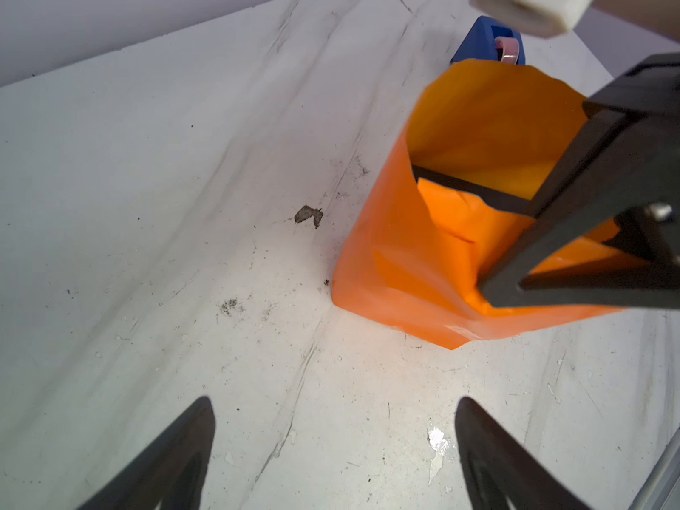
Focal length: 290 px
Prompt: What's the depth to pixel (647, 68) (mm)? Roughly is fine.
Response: 119 millimeters or so.

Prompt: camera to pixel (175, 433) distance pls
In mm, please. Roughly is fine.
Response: I'd estimate 78 millimeters.

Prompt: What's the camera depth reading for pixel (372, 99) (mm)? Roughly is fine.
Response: Maybe 379 millimeters.

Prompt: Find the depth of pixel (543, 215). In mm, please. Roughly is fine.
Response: I'd say 115 millimeters.

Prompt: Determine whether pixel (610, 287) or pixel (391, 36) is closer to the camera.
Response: Pixel (610, 287) is closest.

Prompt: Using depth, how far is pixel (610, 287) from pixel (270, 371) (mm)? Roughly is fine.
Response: Around 253 millimeters, point to point.

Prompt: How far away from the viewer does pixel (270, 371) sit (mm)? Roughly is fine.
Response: Approximately 275 millimeters.

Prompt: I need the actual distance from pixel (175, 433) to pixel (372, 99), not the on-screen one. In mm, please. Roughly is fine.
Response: I'd say 394 millimeters.

